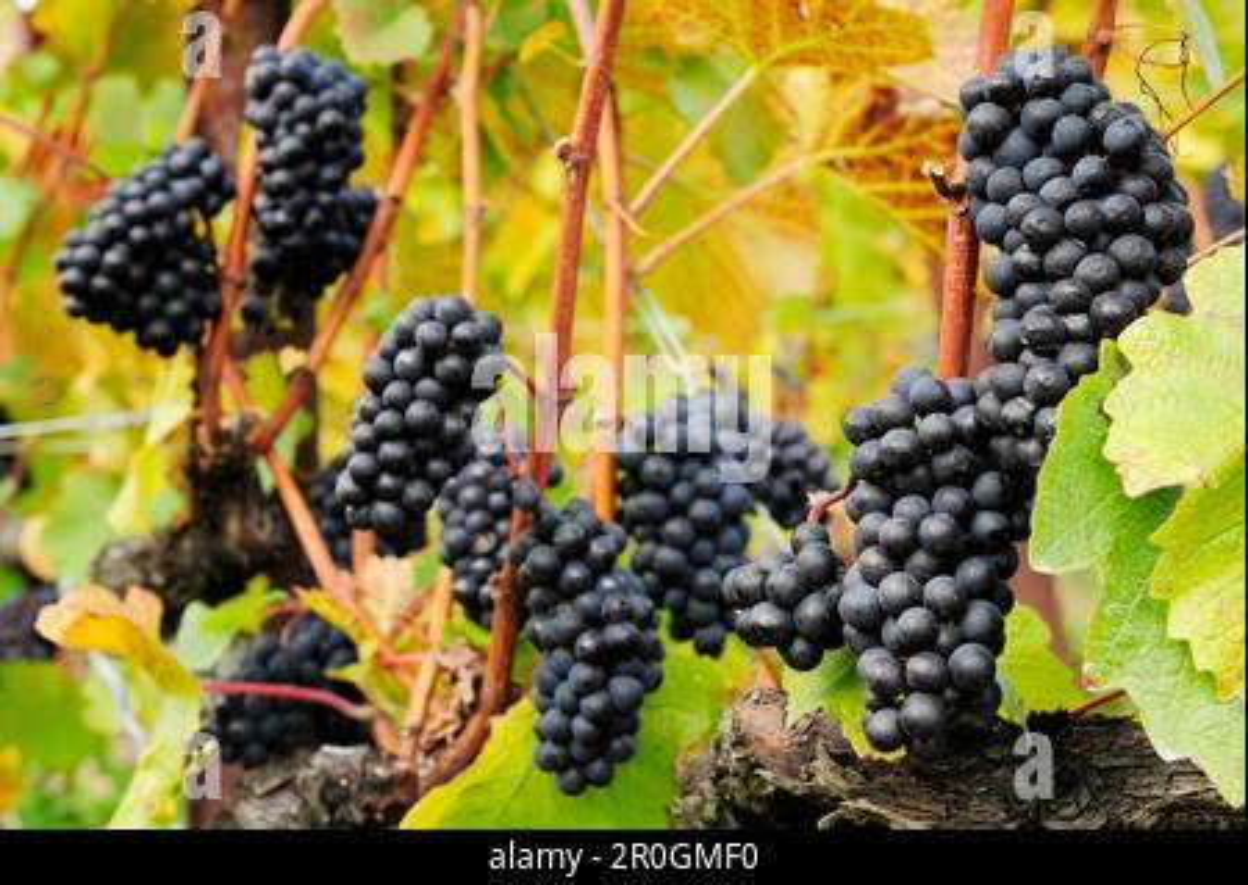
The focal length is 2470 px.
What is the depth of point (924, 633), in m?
0.682
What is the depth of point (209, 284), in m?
1.017
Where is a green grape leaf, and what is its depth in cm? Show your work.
Location: (630, 783)
Edges: (406, 828), (750, 669)
Apparent size = √((750 - 406)² + (828 - 669)²) = 379 px
Actual size ≈ 13.8 cm
Distance from the camera = focal length × actual size / apparent size = 2470 × 13.8 / 379 = 89.9 cm
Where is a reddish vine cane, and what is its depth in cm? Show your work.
Location: (375, 237)
Edges: (264, 448), (458, 4)
Apparent size = √((458 - 264)² + (448 - 4)²) = 485 px
Actual size ≈ 20.1 cm
Distance from the camera = focal length × actual size / apparent size = 2470 × 20.1 / 485 = 102.4 cm
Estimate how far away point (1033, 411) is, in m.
0.698
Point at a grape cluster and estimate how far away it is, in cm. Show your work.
Location: (1005, 417)
Edges: (883, 750), (1099, 84)
Apparent size = √((1099 - 883)² + (750 - 84)²) = 700 px
Actual size ≈ 19.9 cm
Distance from the camera = focal length × actual size / apparent size = 2470 × 19.9 / 700 = 70.2 cm
